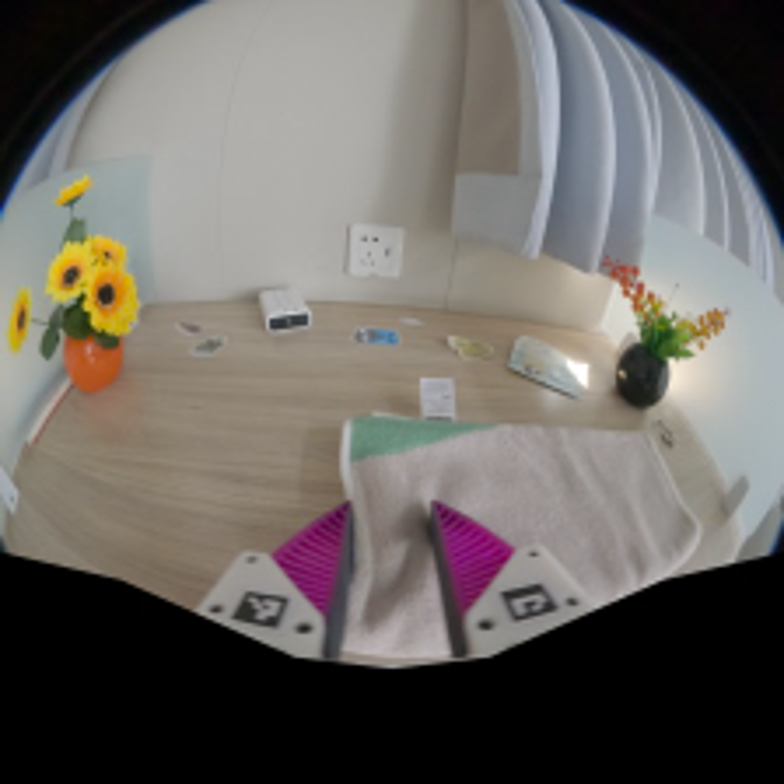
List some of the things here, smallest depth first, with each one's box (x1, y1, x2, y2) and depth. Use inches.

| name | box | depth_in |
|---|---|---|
| white card | [420, 378, 455, 420] | 12.8 |
| black vase | [616, 343, 668, 410] | 13.2 |
| white digital clock | [259, 287, 312, 332] | 16.0 |
| white booklet | [508, 336, 581, 399] | 16.4 |
| blue sticker | [354, 329, 399, 346] | 16.6 |
| white wall socket | [346, 224, 406, 276] | 18.1 |

